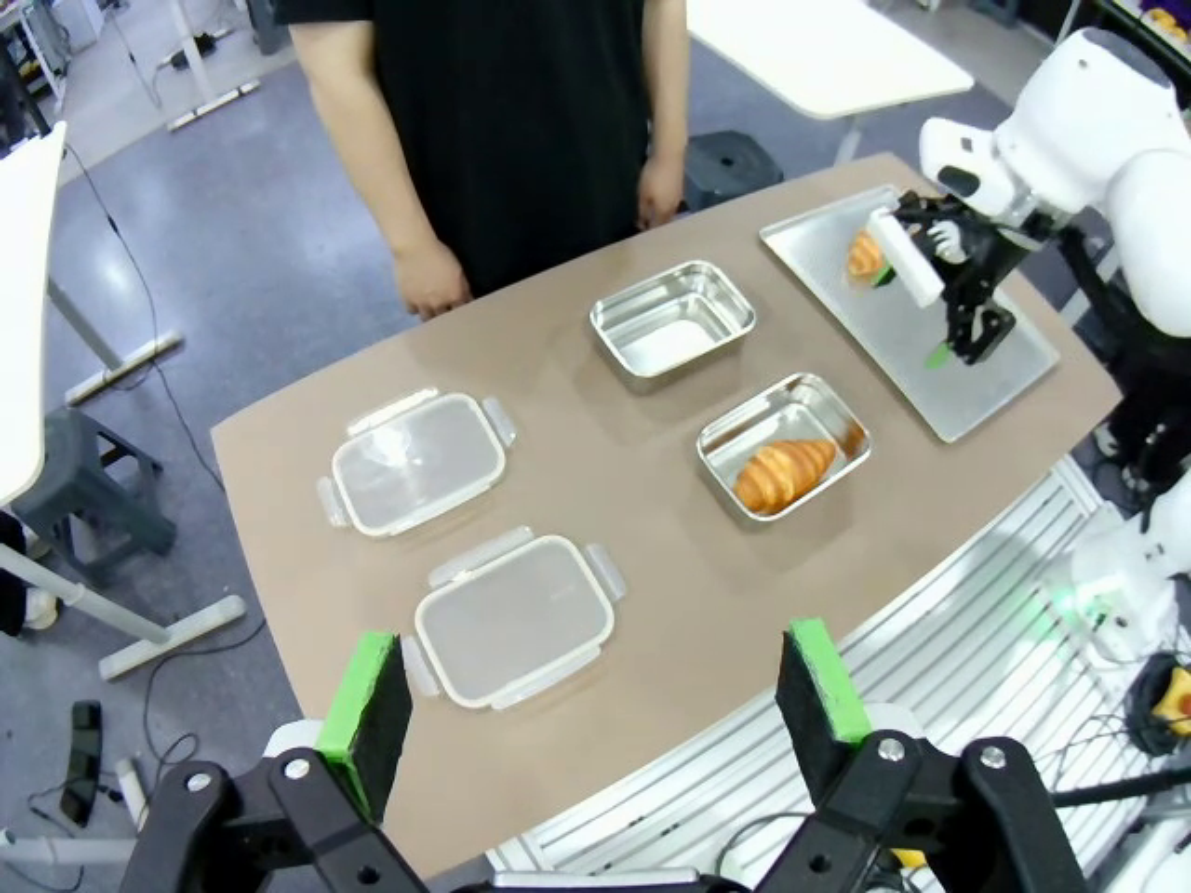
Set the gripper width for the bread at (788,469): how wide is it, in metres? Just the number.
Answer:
0.068
